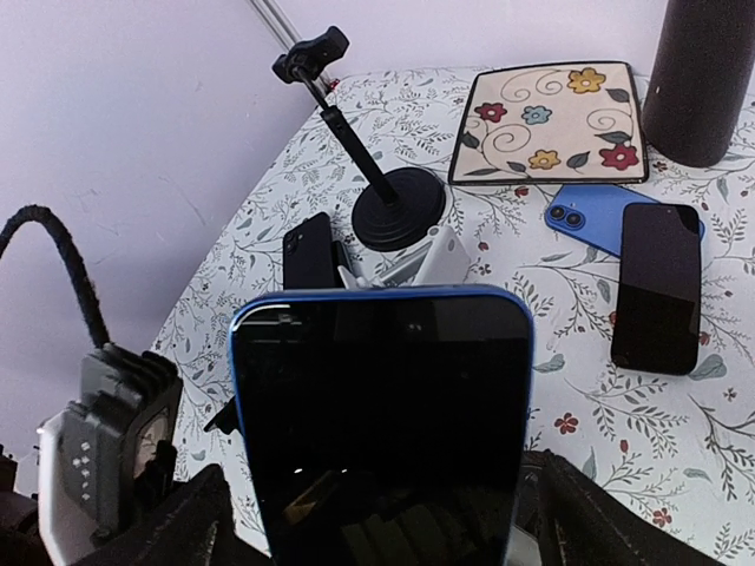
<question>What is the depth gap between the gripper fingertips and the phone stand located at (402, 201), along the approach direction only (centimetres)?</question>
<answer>36.7 centimetres.</answer>
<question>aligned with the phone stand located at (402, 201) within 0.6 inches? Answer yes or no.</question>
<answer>No.</answer>
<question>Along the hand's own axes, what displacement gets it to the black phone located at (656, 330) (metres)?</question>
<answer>Right 0.209 metres, down 0.055 metres, forward 0.150 metres.</answer>
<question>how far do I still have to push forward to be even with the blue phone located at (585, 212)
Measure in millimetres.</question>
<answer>265 millimetres.</answer>
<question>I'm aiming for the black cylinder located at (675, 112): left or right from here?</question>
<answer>Right.</answer>
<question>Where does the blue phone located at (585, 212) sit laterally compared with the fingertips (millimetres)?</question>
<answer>Right 190 millimetres.</answer>
